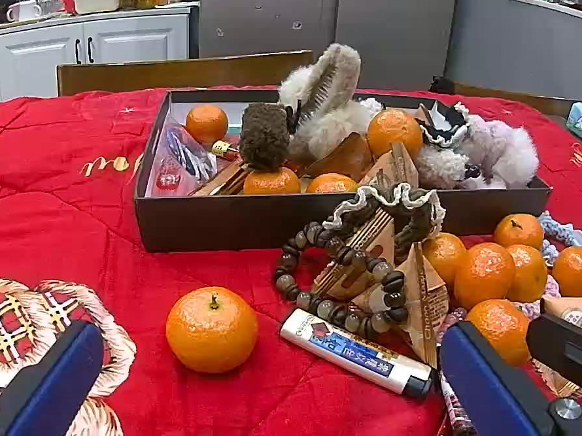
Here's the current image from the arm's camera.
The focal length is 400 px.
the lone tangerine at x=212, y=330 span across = 42 millimetres.
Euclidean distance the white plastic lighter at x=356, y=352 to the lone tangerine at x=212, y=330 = 70 millimetres.
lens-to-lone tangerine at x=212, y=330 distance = 164 millimetres.
